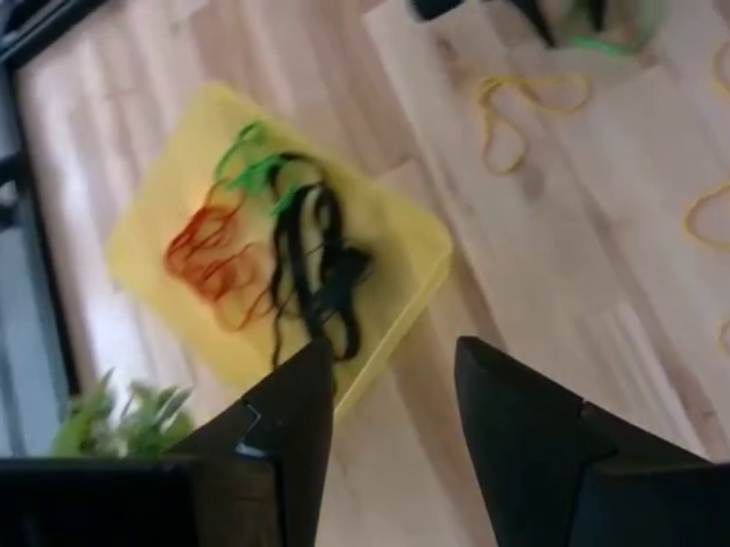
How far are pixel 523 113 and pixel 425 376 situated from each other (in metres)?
0.214

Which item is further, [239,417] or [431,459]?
[431,459]

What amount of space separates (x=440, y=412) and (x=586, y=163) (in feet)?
0.695

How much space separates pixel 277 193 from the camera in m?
0.436

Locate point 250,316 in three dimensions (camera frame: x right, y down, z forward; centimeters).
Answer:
(-10.2, 3.9, 43.7)

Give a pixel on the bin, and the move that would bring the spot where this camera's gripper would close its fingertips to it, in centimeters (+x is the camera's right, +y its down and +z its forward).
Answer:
[158, 242], offset (-21.1, -5.1, 37.0)

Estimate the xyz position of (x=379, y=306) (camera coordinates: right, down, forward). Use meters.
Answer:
(0.011, 0.027, 0.399)

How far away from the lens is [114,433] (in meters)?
0.321

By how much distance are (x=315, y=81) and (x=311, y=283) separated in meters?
0.184

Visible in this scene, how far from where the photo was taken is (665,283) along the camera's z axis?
0.330m

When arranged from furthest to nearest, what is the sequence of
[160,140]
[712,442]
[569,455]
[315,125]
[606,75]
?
[160,140], [315,125], [606,75], [712,442], [569,455]

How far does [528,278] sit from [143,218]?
0.371 m

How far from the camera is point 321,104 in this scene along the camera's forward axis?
1.432 feet

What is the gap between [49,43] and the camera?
1.890 feet

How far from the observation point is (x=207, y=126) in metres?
0.476

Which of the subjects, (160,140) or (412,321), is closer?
(412,321)

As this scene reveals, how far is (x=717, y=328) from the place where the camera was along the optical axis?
0.318 metres

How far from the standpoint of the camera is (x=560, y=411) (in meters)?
0.071
